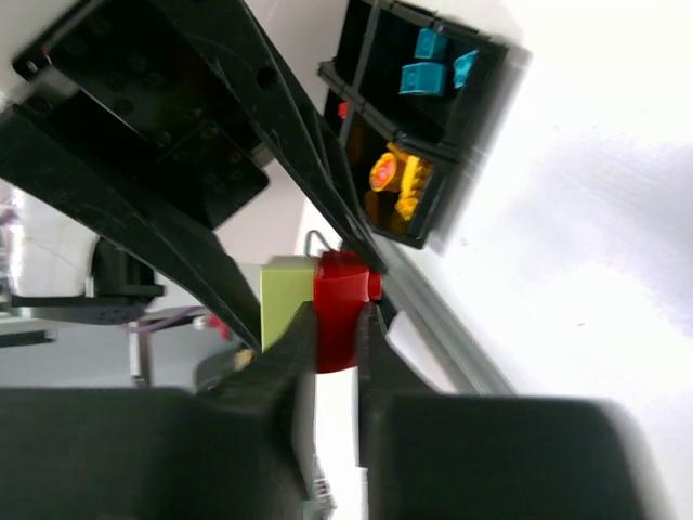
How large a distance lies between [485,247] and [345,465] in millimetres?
554

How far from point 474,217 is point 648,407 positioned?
244 mm

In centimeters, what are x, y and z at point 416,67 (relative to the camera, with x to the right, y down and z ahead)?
(7.1, -22.2, 49.7)

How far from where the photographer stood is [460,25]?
41.6 centimetres

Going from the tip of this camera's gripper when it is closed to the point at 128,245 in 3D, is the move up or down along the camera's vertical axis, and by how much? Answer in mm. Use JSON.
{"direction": "up", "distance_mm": 23}

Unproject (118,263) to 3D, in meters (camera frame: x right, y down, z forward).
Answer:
(-0.247, 0.007, 0.439)

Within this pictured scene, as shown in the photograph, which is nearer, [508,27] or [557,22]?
[557,22]

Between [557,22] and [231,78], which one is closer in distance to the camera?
[231,78]

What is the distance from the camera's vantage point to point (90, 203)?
144 millimetres

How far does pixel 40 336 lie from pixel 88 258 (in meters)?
0.800

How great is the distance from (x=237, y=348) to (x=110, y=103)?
3064 mm

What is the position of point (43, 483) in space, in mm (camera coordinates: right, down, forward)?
(-22, 16, 30)

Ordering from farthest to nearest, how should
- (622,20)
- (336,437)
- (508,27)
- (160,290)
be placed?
(336,437)
(160,290)
(508,27)
(622,20)

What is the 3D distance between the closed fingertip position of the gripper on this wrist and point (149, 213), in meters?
0.077

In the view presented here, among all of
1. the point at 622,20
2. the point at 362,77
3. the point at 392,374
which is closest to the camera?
the point at 392,374

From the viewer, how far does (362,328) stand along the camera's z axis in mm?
115

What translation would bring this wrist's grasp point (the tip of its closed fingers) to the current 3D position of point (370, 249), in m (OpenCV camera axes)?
(0.011, -0.022, 0.008)

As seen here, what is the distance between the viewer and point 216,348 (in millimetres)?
2967

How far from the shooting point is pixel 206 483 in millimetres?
44

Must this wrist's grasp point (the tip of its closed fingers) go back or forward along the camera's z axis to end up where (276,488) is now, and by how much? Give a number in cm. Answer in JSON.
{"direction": "back", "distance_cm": 8.1}

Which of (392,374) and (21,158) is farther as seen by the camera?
(21,158)

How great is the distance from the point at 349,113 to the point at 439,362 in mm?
350

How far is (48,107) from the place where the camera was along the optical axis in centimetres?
14.4

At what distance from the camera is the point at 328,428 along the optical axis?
879mm

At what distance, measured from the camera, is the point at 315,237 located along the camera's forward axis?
34.69 inches

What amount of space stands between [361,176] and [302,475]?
56.8 cm

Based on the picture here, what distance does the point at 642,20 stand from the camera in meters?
0.317
